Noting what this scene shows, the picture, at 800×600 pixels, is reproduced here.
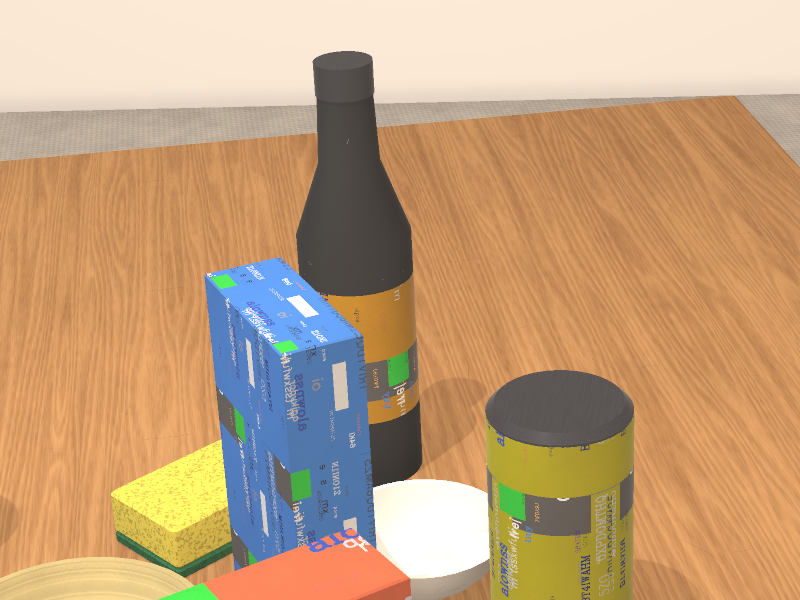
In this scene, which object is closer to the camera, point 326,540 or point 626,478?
point 326,540

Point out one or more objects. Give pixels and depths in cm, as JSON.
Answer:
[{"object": "bottle", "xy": [364, 257], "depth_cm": 93.2}]

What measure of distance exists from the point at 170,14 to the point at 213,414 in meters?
2.388

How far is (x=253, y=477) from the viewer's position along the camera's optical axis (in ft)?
2.686

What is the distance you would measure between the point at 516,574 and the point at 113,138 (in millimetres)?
2584

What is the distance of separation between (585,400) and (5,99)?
2802mm

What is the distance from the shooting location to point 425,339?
1149 millimetres

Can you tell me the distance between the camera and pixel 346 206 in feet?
3.046

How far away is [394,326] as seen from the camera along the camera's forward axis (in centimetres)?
95.6

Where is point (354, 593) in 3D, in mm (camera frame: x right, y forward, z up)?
(-16, 632, -101)

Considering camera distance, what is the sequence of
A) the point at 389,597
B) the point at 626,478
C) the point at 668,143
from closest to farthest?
the point at 389,597 → the point at 626,478 → the point at 668,143

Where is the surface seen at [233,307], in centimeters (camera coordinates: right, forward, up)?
(-7.1, 78.8, -0.3)

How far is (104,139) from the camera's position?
331.1 cm

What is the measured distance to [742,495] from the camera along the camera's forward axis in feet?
3.171

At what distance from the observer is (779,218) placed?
1293mm

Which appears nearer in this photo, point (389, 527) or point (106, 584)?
point (106, 584)

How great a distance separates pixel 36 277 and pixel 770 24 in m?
2.284

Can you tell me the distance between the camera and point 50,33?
339.8 centimetres
